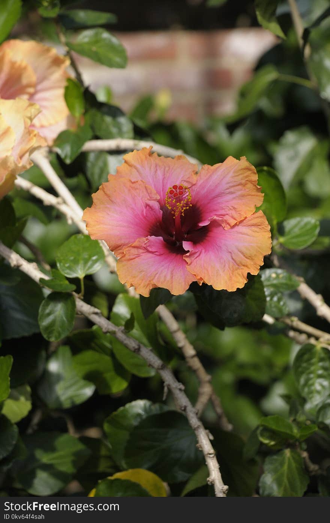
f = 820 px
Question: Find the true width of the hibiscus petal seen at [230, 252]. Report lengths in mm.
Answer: 65 mm

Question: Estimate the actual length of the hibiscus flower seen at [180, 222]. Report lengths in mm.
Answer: 142 mm

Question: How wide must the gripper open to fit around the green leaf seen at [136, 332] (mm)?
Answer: 40 mm

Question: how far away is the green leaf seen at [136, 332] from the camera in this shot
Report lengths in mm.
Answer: 730 mm

